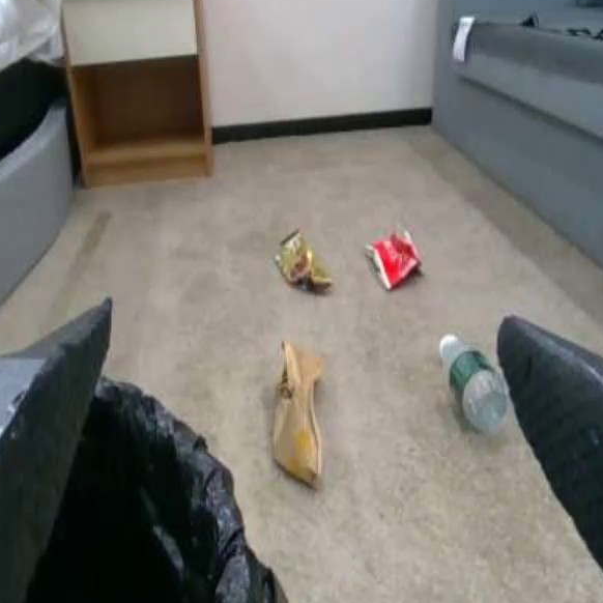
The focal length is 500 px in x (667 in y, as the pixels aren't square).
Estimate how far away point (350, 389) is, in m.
0.772
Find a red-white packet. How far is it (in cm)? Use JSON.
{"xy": [395, 256], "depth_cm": 102.4}
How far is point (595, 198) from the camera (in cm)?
99.1
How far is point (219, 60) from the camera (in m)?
1.790
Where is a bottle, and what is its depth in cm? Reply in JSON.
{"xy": [478, 385], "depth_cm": 65.4}
